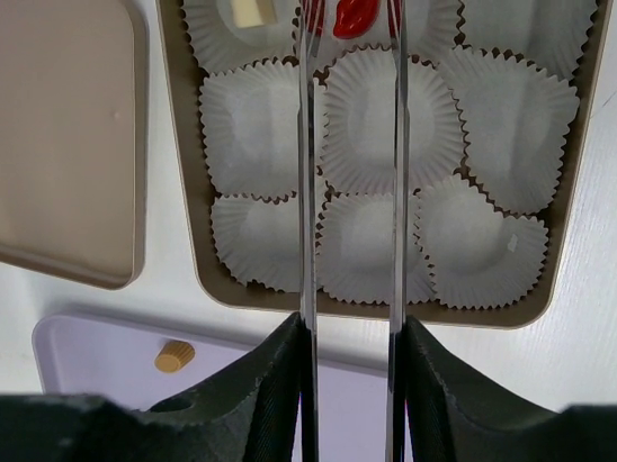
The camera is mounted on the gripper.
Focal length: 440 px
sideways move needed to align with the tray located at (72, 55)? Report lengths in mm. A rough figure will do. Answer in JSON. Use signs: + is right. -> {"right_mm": -164}
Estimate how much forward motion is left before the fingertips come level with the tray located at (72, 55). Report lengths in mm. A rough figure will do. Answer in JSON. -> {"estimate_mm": 173}
